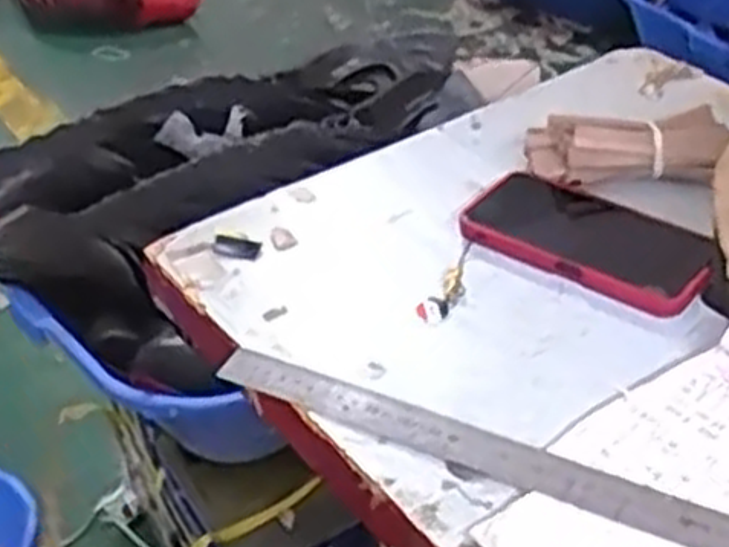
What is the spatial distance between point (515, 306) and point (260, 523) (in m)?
0.500

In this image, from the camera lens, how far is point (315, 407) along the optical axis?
24.68 inches

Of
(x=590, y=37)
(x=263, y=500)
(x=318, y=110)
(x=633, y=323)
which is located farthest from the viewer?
(x=590, y=37)

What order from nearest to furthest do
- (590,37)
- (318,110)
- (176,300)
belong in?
(176,300) → (318,110) → (590,37)

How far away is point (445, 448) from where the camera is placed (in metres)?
0.590

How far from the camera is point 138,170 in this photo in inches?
48.63

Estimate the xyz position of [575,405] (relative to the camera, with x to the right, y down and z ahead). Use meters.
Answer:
(0.119, 0.075, 0.613)

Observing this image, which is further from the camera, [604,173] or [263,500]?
[263,500]

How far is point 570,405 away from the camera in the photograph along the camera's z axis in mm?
613

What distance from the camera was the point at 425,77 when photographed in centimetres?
137.7

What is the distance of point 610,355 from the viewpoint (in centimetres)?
65.0

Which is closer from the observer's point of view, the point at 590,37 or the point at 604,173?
the point at 604,173

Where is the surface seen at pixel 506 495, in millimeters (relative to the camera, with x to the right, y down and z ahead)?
(73, 114, 559)

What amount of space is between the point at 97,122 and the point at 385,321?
0.689 metres

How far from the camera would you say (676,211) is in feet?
2.424

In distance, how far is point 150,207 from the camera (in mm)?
1126

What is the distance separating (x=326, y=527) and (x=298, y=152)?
42.7cm

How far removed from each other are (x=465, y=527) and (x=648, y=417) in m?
0.121

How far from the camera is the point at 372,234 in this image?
0.760 m

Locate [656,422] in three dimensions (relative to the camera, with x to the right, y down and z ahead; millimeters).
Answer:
(157, 80, 581)

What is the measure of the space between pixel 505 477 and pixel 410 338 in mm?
128

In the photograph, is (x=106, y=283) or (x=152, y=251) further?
(x=106, y=283)

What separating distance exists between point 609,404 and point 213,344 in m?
0.256
